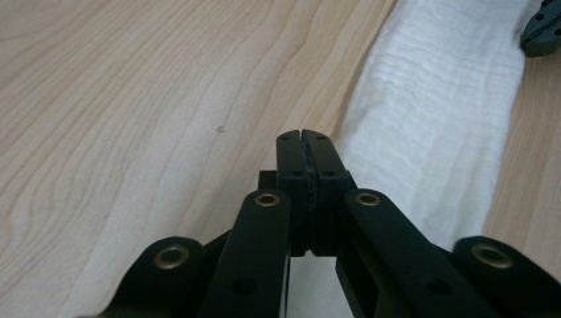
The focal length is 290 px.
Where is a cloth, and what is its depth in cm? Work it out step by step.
Pixel: (429, 105)
Edges: (355, 92), (507, 128)
Size in pixels = √((507 - 355)² + (128 - 92)²) = 156 px
True size ≈ 8.6 cm
Distance = focal length × true size / size in pixels = 290 × 8.6 / 156 = 16.0 cm
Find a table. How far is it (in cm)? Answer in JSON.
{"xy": [132, 100], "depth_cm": 14.1}
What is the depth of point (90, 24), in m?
0.15
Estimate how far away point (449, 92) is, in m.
0.16
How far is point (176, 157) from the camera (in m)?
0.13
